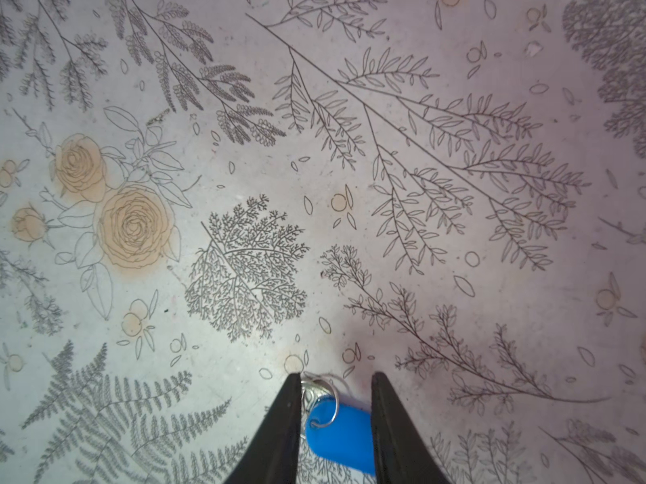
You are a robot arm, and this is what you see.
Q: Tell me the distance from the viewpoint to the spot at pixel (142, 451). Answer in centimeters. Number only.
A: 13.7
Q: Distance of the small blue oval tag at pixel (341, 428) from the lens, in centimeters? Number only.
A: 11.8
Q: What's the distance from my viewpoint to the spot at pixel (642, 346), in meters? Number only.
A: 0.105
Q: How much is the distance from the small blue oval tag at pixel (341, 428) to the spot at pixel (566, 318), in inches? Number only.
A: 4.1
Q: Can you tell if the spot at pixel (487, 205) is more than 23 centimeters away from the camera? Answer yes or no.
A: no
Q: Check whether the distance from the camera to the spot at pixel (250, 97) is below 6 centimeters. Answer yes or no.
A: no
